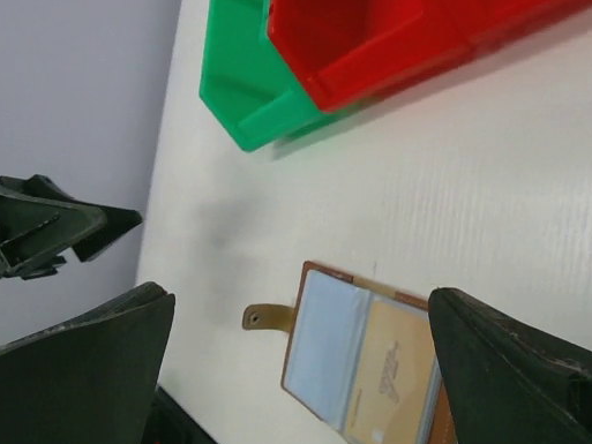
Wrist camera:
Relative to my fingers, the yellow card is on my right.
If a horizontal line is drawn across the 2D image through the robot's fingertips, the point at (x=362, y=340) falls below it.
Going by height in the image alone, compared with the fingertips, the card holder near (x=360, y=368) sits lower.
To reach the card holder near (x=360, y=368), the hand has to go right.
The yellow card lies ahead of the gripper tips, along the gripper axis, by 1.3 in.
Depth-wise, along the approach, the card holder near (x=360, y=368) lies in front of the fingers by 1.5 in.
